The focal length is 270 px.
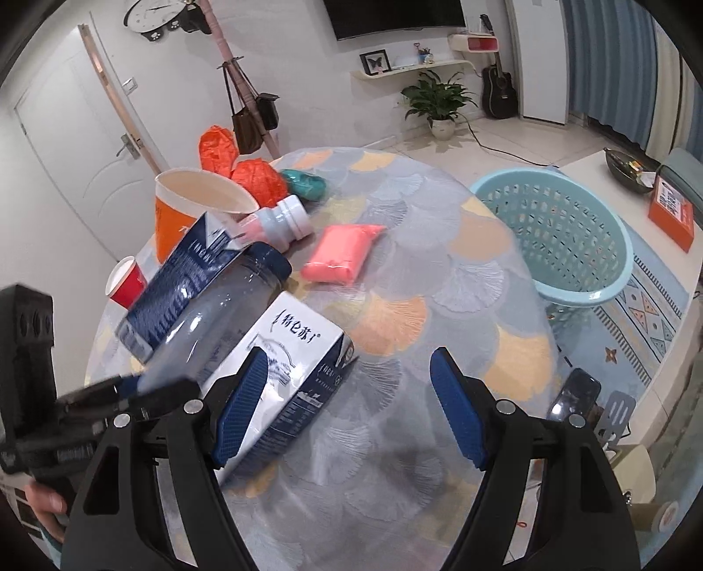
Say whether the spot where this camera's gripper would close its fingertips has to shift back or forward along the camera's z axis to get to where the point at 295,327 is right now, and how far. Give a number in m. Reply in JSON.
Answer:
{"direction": "forward", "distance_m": 0.023}

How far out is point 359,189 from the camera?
273mm

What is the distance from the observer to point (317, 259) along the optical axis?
0.199m

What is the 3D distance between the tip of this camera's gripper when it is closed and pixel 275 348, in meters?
0.048

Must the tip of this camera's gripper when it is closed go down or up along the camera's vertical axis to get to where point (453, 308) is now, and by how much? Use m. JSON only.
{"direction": "up", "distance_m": 0.021}

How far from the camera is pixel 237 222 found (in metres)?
0.222

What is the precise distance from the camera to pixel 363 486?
0.405 feet

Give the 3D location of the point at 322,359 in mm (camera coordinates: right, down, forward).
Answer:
(-16, 40, 141)

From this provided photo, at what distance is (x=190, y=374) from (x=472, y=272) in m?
0.214

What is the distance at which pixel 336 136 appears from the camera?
5.466 ft

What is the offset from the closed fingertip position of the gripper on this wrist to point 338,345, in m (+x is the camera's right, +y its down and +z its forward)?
(-0.008, -0.003, 0.018)

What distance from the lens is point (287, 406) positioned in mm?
132

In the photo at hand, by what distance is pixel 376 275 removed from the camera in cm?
20.4

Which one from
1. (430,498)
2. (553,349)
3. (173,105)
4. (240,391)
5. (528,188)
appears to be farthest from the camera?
(173,105)

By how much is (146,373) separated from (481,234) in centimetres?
28.7

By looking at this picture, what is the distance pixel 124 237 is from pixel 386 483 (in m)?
2.212

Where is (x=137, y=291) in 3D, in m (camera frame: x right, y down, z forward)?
(-0.211, 0.007, 0.207)

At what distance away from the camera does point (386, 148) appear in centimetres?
182.9

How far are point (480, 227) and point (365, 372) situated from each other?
0.481 ft

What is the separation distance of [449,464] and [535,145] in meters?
2.224

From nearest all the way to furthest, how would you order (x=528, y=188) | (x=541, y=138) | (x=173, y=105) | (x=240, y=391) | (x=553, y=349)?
(x=240, y=391) → (x=553, y=349) → (x=528, y=188) → (x=173, y=105) → (x=541, y=138)

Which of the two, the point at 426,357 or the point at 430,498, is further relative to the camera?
the point at 426,357

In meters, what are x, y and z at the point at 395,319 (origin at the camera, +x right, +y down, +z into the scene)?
(0.030, 0.023, 0.180)

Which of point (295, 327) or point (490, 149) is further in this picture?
point (490, 149)

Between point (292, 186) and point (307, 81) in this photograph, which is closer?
point (292, 186)

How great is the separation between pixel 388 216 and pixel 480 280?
0.335ft

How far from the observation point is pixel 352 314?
191 mm
